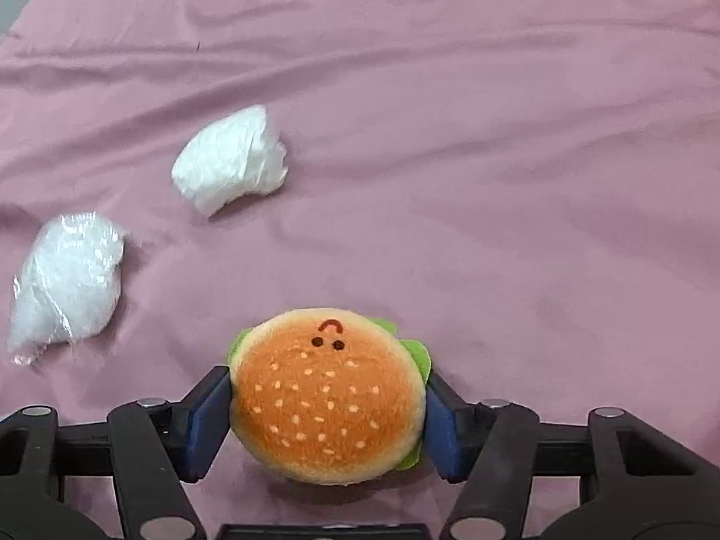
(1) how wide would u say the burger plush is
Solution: Best guess: 4.4 cm.
